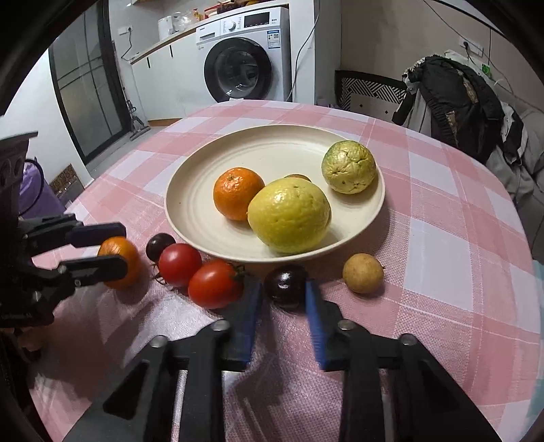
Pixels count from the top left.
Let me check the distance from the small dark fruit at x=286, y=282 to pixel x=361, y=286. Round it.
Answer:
5 cm
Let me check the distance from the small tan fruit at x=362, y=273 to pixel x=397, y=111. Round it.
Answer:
117 cm
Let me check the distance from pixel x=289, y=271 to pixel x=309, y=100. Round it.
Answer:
110 cm
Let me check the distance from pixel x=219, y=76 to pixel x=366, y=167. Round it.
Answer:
129 cm
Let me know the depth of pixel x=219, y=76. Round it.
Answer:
95 cm from the camera.
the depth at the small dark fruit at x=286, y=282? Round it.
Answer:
It's about 11 cm away.
